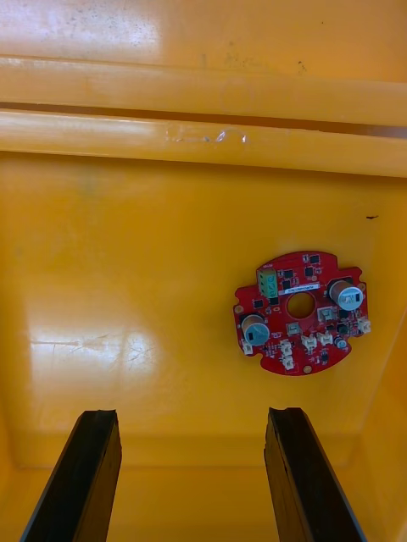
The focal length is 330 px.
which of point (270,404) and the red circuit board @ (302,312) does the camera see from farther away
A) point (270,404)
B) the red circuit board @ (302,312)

A

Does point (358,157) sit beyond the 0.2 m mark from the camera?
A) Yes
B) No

B

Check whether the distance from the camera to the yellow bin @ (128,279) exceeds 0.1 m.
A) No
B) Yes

B

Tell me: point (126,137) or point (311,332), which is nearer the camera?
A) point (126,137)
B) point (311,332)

A

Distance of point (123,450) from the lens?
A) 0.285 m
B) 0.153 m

A

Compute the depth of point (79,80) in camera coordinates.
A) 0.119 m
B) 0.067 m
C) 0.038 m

A

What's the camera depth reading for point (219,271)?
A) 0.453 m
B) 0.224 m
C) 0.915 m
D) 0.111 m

B

